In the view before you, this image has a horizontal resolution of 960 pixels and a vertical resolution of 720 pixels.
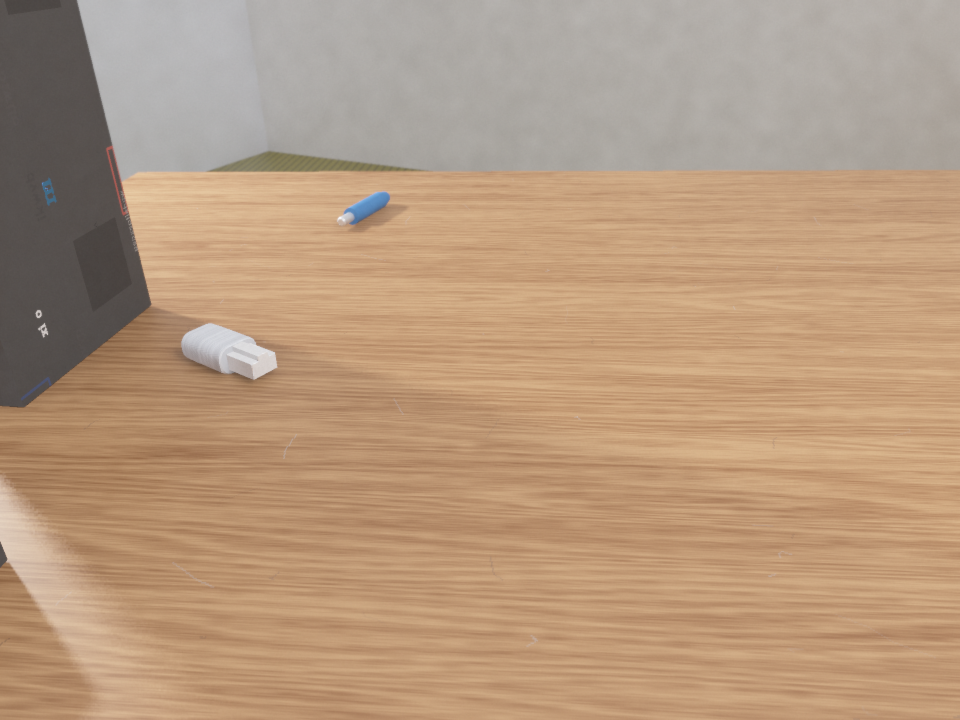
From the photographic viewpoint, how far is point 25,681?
184 millimetres

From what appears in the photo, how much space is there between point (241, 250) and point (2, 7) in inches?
6.93

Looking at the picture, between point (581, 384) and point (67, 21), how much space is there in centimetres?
24.0

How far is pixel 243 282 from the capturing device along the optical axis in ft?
1.288

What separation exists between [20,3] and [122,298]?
12.0 cm

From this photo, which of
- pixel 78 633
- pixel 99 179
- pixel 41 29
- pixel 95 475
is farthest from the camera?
pixel 99 179

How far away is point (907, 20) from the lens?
2695mm

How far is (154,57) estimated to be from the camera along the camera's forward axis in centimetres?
359.6

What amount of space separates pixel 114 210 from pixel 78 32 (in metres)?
0.070

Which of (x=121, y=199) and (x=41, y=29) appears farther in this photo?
(x=121, y=199)

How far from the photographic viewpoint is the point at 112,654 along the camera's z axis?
0.623ft

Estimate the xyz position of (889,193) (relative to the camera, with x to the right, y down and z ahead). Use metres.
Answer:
(0.253, -0.103, 0.491)

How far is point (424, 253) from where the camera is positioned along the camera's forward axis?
421 mm

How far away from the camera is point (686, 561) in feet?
0.697

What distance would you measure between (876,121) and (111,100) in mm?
3102

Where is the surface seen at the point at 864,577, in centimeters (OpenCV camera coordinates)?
(9.9, 5.6, 20.6)

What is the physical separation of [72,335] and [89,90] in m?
0.098

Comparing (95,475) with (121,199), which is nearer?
(95,475)

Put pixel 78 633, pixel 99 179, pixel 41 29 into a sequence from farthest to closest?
pixel 99 179
pixel 41 29
pixel 78 633

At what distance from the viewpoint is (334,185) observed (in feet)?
1.772

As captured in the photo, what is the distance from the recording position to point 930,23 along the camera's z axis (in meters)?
2.668

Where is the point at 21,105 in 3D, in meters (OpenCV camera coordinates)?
(-0.163, -0.090, 0.282)

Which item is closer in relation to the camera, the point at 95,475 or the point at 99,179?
the point at 95,475
